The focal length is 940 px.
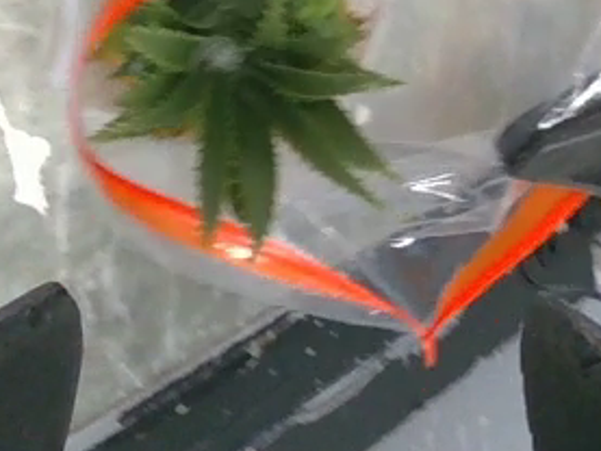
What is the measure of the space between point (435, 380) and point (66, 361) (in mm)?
447

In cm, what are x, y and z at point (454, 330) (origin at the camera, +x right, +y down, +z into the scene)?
(9.3, 6.3, 56.5)

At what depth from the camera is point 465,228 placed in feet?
0.77

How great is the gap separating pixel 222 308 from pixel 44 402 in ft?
1.11

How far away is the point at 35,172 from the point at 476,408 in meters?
0.33

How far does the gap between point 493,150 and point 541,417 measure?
0.329 feet

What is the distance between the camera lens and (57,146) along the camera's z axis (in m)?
0.40

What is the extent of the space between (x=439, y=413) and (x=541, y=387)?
0.46m

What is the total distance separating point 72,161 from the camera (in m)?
0.41

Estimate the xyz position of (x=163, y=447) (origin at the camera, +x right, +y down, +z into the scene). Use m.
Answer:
(-0.067, 0.110, 0.472)

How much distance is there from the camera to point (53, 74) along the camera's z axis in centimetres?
39.3

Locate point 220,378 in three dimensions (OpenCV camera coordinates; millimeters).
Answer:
(-40, 77, 482)

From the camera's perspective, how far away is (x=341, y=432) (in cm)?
53.3

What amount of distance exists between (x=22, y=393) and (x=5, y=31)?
28.7cm

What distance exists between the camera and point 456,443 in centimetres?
59.4

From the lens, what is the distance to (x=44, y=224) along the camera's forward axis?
1.342 ft

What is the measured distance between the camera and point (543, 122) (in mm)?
217

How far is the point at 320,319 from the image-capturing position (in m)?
0.51
